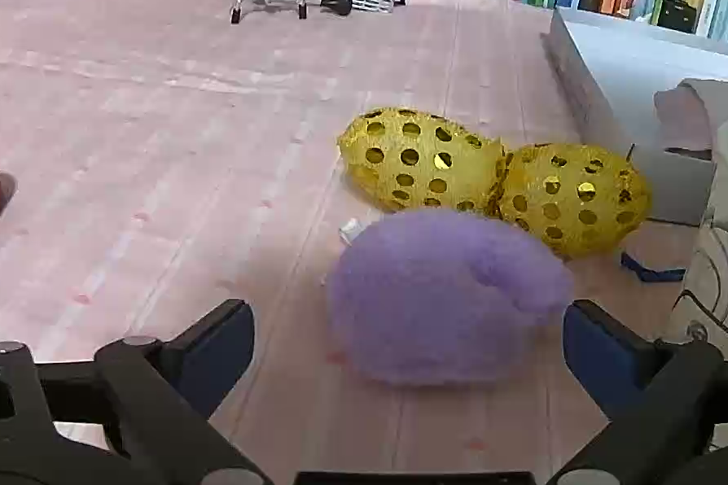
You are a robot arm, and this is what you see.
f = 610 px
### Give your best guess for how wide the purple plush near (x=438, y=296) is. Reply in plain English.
To fit around the purple plush near (x=438, y=296), the fingers should spread 0.072 metres.

